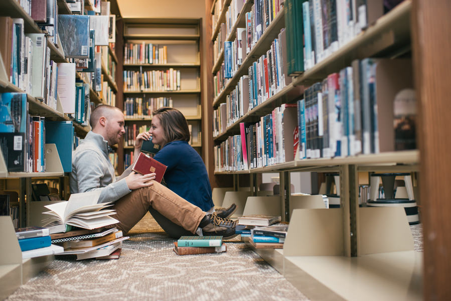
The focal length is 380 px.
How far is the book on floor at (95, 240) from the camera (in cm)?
171.2
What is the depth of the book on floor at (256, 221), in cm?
188.4
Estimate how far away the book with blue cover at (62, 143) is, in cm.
216.8
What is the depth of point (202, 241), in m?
1.84
